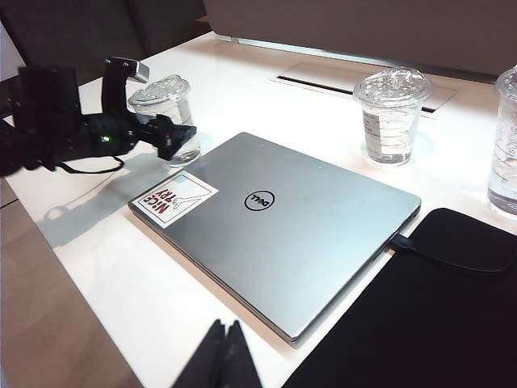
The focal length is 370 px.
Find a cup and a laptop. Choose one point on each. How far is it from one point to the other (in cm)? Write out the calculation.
Cup: at (392, 94), depth ≈ 45.6 cm
Laptop: at (280, 224), depth ≈ 43.6 cm
Gap in the image plane ≈ 21.0 cm
Depth gap = 45.6 - 43.6 = 2.0 cm
Total distance = sqrt(gap in the image plane^2 + depth gap^2) = sqrt(21.0^2 + 2.0^2) = 21.1 cm
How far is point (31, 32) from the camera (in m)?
2.341
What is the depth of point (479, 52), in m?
0.631
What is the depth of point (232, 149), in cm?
58.9
